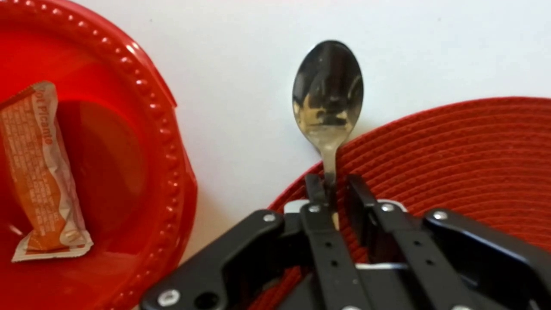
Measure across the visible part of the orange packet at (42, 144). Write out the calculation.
Real size ≈ 8.8 cm
Opposite edges: (36, 83), (53, 258)
Size in pixels = √((53 - 36)² + (258 - 83)²) = 176 px
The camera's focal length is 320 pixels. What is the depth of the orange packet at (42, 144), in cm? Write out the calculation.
Depth = focal length × real size / size in pixels = 320 × 8.8 / 176 = 16.0 cm
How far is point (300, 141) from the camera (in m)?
0.17
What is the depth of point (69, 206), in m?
0.17
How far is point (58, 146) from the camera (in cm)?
16.4
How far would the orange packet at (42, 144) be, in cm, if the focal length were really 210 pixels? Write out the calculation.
Depth = focal length × real size / size in pixels = 210 × 8.8 / 176 = 10.5 cm
